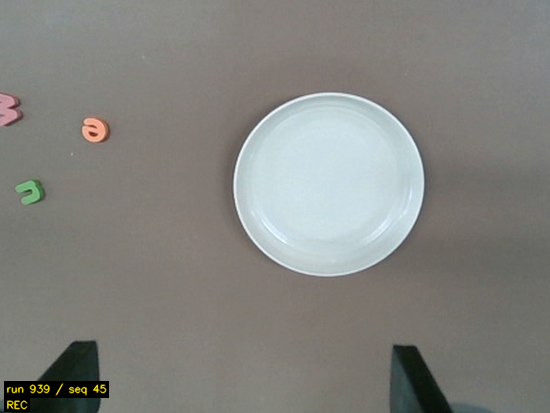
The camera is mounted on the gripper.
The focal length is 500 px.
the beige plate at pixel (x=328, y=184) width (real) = 20.0 centimetres
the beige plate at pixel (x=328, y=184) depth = 53.9 centimetres
